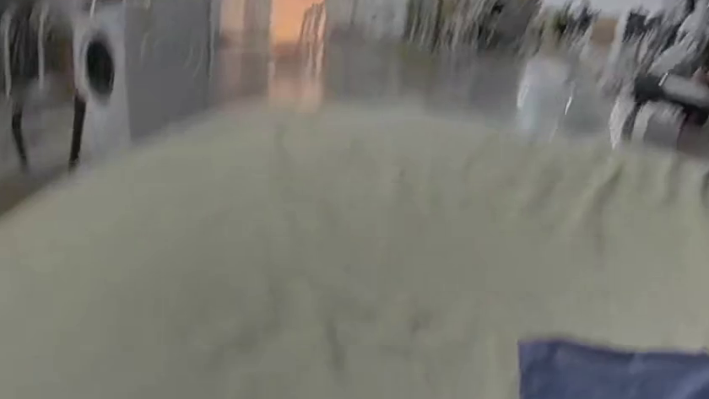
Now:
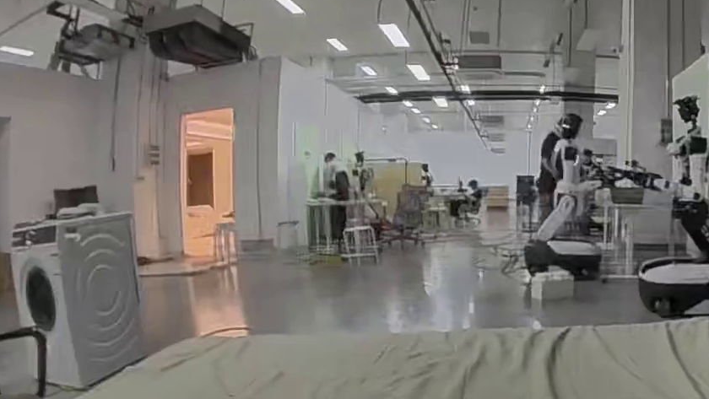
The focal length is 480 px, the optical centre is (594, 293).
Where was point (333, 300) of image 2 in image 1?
[419, 96]
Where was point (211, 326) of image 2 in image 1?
[284, 102]
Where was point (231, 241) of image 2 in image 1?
[321, 24]
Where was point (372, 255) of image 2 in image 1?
[467, 57]
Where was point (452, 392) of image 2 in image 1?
[587, 208]
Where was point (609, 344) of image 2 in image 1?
out of view
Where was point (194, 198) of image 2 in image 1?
out of view
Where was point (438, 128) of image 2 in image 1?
out of view
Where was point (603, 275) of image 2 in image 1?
out of view
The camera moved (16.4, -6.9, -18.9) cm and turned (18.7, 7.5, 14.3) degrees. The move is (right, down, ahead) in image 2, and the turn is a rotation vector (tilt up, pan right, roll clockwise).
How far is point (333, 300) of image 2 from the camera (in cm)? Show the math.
Same point in image 1: (419, 96)
Lens distortion: too large to triangulate
Depth ≈ 369.0 cm
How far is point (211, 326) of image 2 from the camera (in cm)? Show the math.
Same point in image 1: (284, 102)
Lens distortion: too large to triangulate
Depth ≈ 283.1 cm
